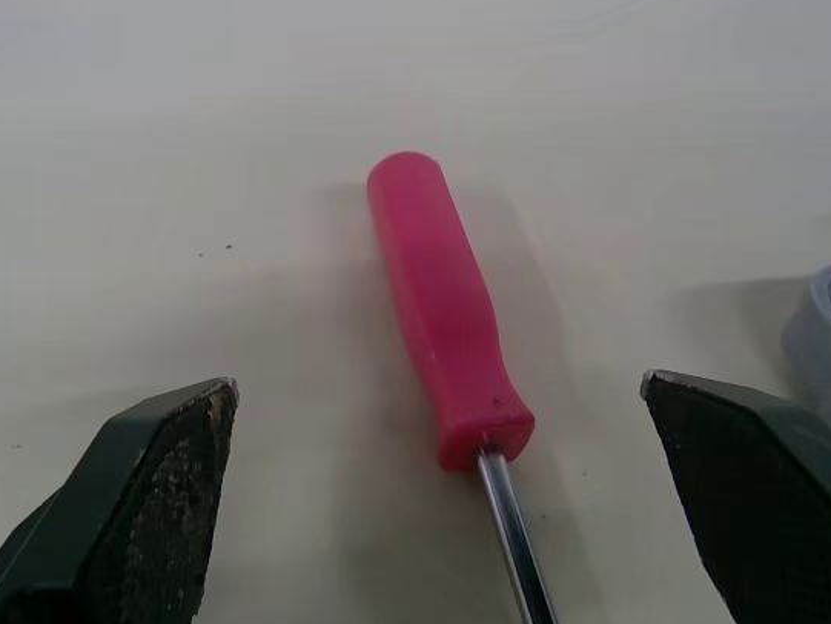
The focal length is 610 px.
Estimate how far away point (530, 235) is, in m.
0.168
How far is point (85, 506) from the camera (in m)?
0.061
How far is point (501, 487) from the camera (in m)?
0.116
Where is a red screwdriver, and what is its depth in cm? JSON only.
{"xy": [449, 325], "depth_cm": 13.0}
